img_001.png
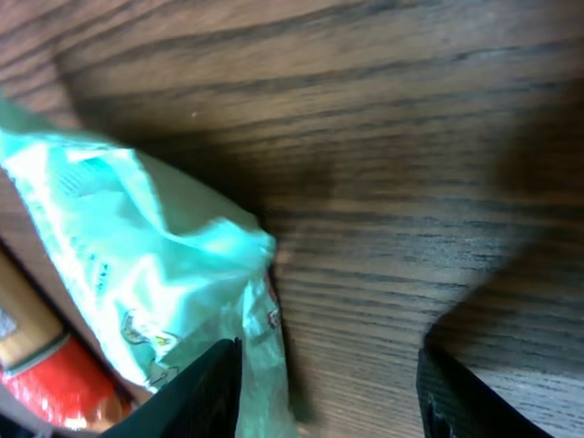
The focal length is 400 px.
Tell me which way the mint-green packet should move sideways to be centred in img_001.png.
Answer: right
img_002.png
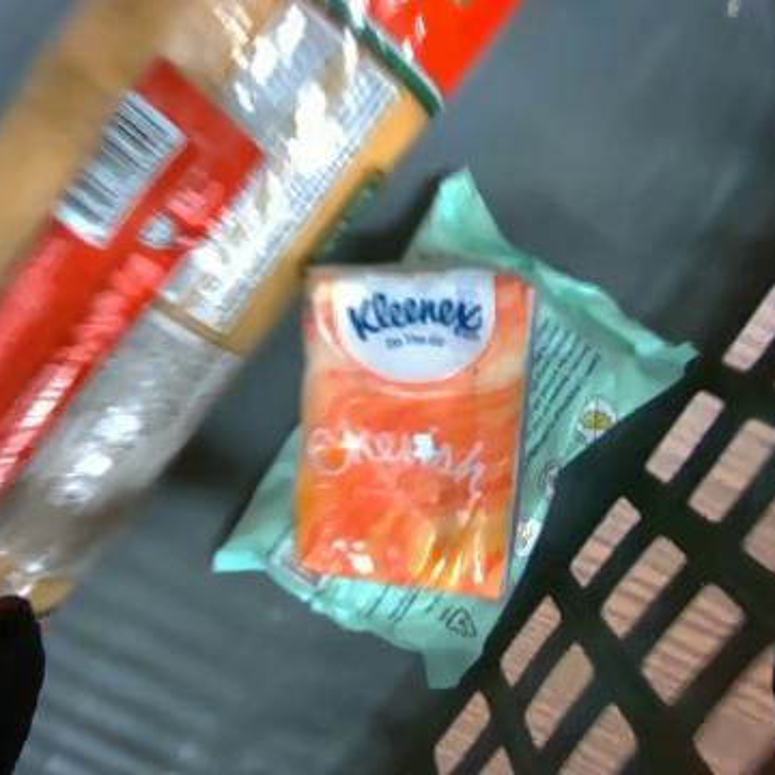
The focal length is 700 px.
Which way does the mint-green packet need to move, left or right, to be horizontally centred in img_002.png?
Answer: left
